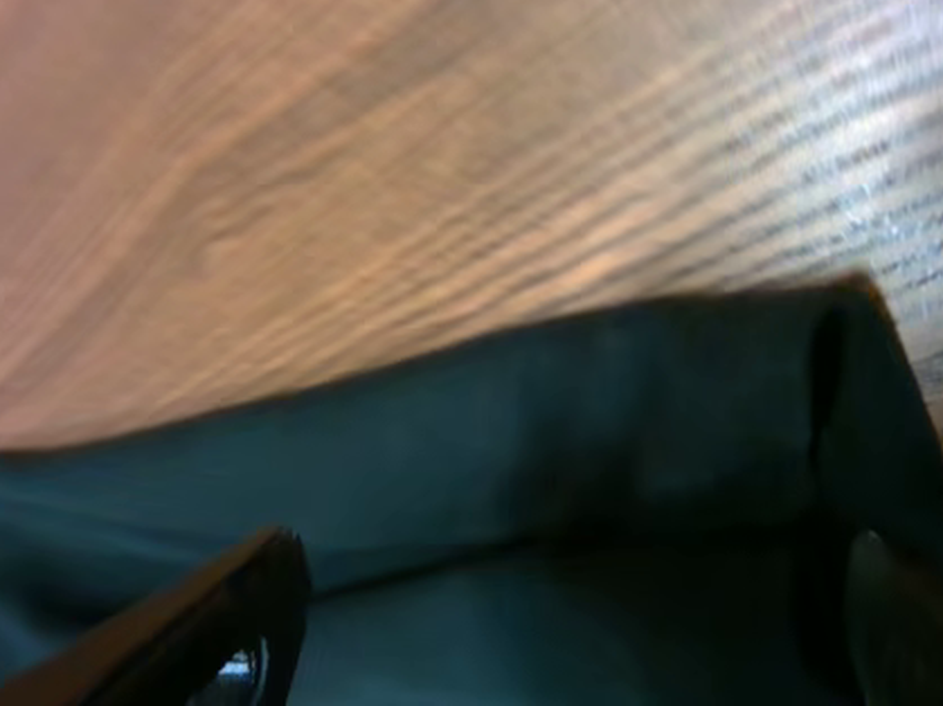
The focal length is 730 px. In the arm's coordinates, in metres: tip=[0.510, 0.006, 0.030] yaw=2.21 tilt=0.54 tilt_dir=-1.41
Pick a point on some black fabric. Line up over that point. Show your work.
Black fabric: at (552, 491)
Going straight down, the gripper lands at: (673, 466)
Error right in the picture ≈ -0.025 m
Error up in the picture ≈ -0.012 m
Picture right, in the arm's axes = (cos(yaw), sin(yaw)) = (cos(2.21), sin(2.21)) = (-0.597, 0.803)
Picture up, in the arm's axes = (-sin(yaw), cos(yaw)) = (-0.803, -0.597)
Move = error right × picture right + error up × picture up = -0.025 × (-0.597, 0.803) + (-0.012) × (-0.803, -0.597) = (0.025, -0.013) m
Target = tip + move = (0.510, 0.006) + (0.025, -0.013) = (0.535, -0.007) m
Distance to move = √(0.025² + (-0.013)²) = 0.028 m
Lined up to begin with (within 0.02 m)? 0.028 ≥ 0.02, so no
